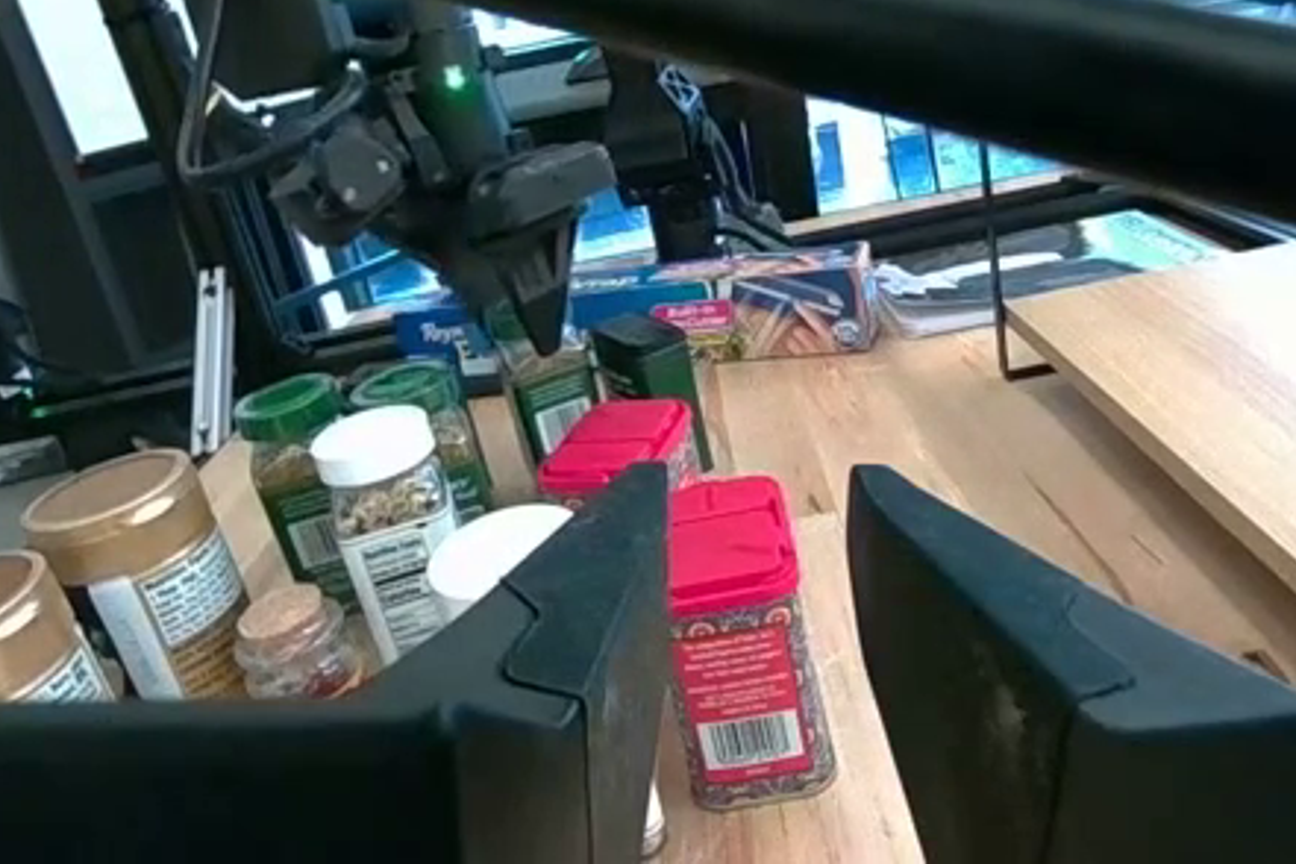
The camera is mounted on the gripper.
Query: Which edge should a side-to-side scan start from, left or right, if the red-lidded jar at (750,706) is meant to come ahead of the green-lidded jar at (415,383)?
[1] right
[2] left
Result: [1]
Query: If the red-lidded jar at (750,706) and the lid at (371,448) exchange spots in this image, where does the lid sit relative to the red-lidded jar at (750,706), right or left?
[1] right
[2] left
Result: [1]
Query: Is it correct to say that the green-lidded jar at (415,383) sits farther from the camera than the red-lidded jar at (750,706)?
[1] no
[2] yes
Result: [2]
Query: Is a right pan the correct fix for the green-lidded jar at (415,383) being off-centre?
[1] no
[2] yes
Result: [1]
